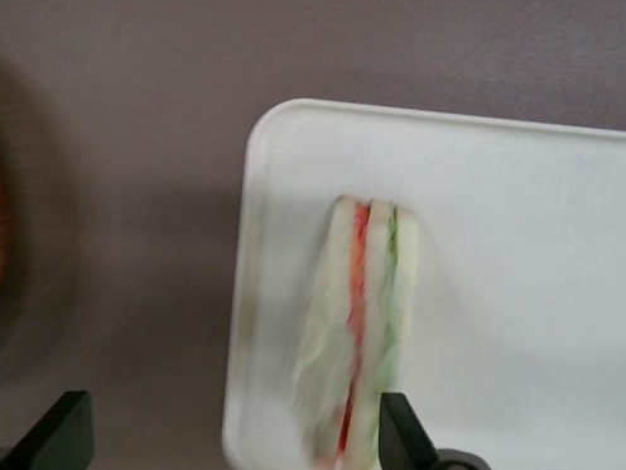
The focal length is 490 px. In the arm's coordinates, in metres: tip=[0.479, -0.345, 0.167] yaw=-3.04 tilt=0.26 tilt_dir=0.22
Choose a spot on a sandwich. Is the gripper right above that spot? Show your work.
Sandwich: at (359, 337)
Spot straight below the gripper: (317, 278)
Offset right in the image ≈ 0.028 m
Offset up in the image ≈ -0.031 m
Image right, in the arm's axes = (cos(yaw), sin(yaw)) = (cos(-3.04), sin(-3.04)) = (-0.995, -0.101)
Image up, in the arm's axes = (-sin(yaw), cos(yaw)) = (0.101, -0.995)
Move = offset right · image right + offset up · image up = 0.028 · (-0.995, -0.101) + (-0.031) · (0.101, -0.995) = (-0.031, 0.028) m
Goal = tip + move = (0.479, -0.345) + (-0.031, 0.028) = (0.448, -0.317) m
Distance to move = √((-0.031)² + 0.028²) = 0.042 m
Lined up (within 0.02 m)? 0.042 ≥ 0.02, so no
